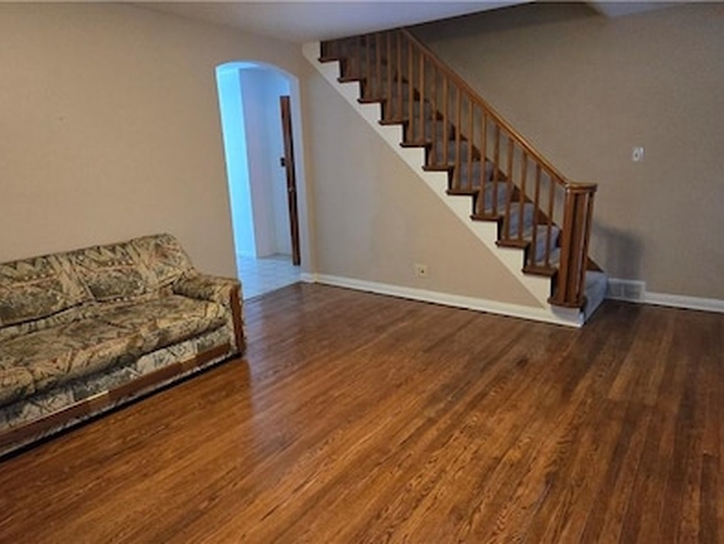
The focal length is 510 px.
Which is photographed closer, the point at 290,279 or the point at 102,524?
the point at 102,524

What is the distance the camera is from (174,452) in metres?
2.28

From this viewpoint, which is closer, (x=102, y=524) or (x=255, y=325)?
(x=102, y=524)

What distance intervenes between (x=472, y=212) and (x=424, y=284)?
807 millimetres

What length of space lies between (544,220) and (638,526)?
122 inches

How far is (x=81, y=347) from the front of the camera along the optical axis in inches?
97.6

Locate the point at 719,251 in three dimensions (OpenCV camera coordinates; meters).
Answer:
(2.79, -0.16, 3.84)

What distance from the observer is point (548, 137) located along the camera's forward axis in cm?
439

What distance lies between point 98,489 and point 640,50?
4496 mm

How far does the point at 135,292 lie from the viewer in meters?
3.21

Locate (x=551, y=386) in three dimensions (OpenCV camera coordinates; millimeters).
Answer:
(1057, 634, 2768)

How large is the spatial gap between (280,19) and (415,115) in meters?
1.51

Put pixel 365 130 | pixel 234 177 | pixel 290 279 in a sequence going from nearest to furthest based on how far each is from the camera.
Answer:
pixel 365 130, pixel 290 279, pixel 234 177

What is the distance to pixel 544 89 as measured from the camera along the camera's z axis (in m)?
4.33

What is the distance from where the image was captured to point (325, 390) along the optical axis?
2824 mm

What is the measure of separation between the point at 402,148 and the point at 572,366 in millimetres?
2242

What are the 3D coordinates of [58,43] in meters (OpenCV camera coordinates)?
(-1.75, -1.32, 2.98)

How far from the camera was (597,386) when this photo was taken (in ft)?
9.03

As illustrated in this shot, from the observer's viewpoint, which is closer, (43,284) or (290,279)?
(43,284)

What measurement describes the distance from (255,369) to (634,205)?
10.8ft

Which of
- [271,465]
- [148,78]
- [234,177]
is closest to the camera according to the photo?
[271,465]

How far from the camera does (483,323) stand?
3822 mm

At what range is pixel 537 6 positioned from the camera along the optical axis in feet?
13.8
